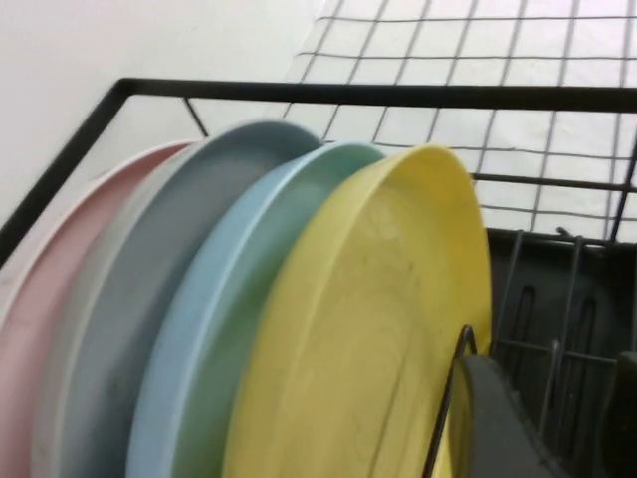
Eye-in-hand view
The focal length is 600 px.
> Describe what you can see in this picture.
Several pastel-coloured plates, including pink, grey, blue and yellow ones, stand on edge in a black rack, with a white surface and a wire grid behind them.
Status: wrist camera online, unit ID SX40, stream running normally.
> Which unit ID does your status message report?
The unit ID reported is SX40.
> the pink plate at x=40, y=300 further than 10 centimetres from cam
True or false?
true
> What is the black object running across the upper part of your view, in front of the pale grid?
It is a black bar that looks like part of a rack's frame.
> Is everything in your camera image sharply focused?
No, the image is somewhat soft, and the dark shapes at the lower right are blurry.
